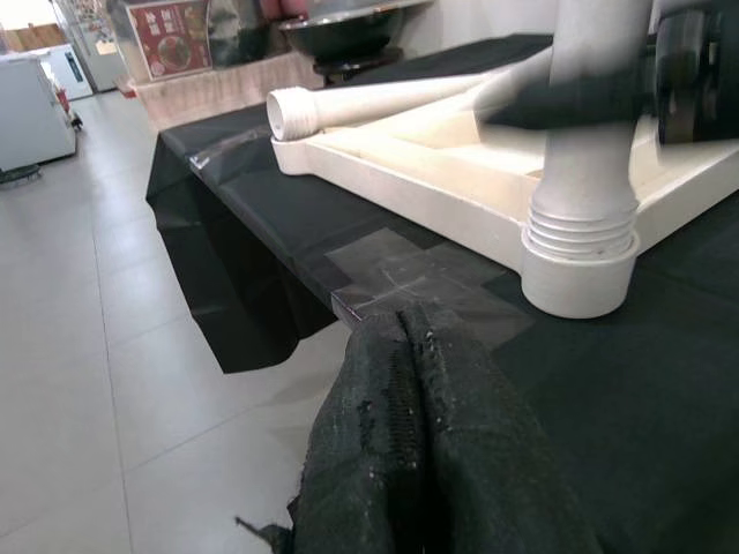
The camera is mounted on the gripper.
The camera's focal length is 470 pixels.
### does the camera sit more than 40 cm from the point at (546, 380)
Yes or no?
No

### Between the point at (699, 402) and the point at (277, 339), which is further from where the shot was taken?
The point at (277, 339)

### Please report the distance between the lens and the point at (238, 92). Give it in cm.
88 cm

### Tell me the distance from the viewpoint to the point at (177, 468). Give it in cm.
88 cm

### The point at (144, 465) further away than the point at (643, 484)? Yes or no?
Yes

